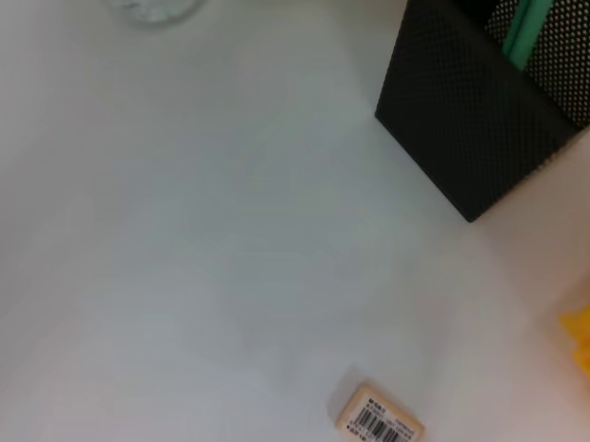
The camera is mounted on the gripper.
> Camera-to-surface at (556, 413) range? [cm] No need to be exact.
25 cm from the camera.
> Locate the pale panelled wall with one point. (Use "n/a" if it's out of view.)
n/a
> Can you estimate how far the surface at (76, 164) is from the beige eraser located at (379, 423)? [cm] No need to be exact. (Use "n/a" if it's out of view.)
Roughly 18 cm.
